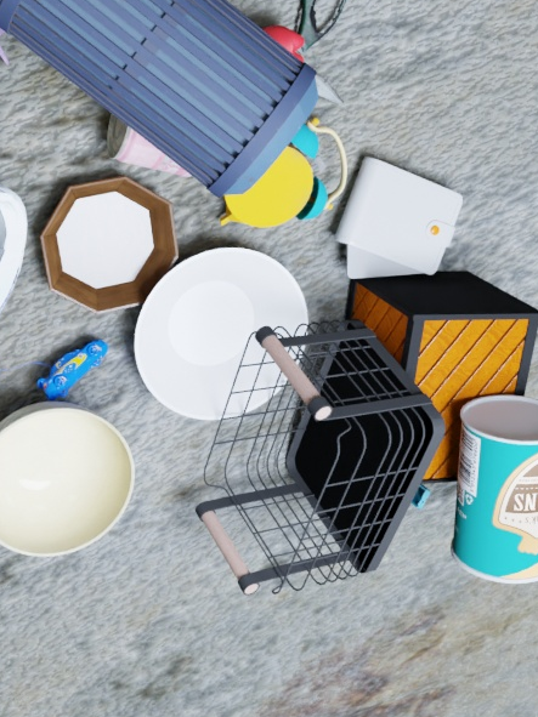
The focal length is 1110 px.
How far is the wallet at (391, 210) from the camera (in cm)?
110.0
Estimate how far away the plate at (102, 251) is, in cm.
101.8
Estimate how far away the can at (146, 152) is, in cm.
97.8
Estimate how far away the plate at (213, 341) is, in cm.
107.8
